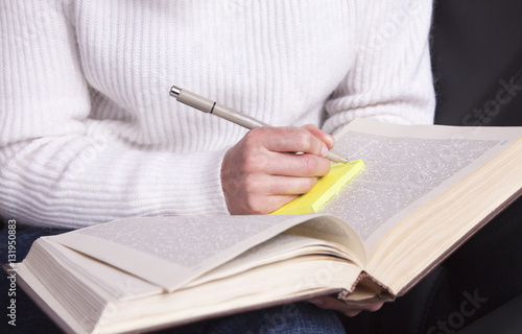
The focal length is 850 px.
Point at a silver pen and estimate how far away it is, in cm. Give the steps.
Pixel: (230, 115)
Edge pixels: (171, 90), (347, 161)
Size in the image = √((347 - 171)² + (161 - 90)²) = 190 px
True size ≈ 13.8 cm
Distance from the camera = focal length × true size / size in the image = 850 × 13.8 / 190 = 61.7 cm
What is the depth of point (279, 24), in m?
0.708
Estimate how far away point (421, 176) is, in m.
0.563
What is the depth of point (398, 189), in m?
0.556
